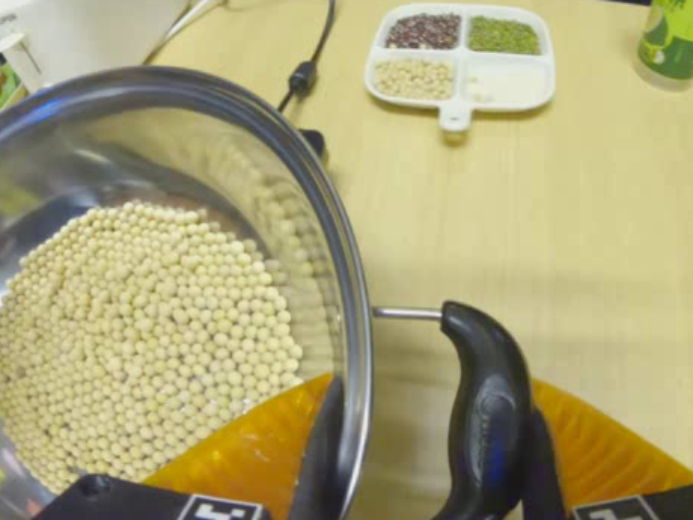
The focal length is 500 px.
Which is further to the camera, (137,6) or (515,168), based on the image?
(137,6)

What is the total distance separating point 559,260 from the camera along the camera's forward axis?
0.286m

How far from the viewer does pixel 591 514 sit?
6.6 centimetres

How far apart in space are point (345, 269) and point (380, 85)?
287 mm

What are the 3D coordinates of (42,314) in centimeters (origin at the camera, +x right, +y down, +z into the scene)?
(-16.2, 3.8, 22.0)

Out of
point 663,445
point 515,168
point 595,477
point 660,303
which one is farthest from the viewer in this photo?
point 515,168

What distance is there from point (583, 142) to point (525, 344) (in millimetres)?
187

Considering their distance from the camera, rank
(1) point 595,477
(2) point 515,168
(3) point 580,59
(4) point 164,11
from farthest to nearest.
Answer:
1. (4) point 164,11
2. (3) point 580,59
3. (2) point 515,168
4. (1) point 595,477

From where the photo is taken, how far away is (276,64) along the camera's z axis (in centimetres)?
41.9

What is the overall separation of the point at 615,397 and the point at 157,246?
0.264m

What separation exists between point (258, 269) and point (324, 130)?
201mm

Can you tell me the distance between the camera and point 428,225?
0.317 meters

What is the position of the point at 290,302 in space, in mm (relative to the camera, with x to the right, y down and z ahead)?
(-24, 20, 202)

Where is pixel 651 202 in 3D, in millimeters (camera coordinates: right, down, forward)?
(215, -41, 291)

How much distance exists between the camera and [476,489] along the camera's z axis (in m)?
0.100

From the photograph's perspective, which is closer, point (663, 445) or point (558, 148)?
point (663, 445)

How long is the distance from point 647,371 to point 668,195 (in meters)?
0.151

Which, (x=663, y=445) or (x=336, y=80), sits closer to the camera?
(x=663, y=445)

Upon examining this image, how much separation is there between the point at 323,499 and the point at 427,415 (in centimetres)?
17.0

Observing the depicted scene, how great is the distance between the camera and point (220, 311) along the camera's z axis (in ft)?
0.688

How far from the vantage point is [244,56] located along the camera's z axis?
0.433 m

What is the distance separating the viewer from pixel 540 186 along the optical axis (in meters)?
0.316

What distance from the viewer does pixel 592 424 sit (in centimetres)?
10.3
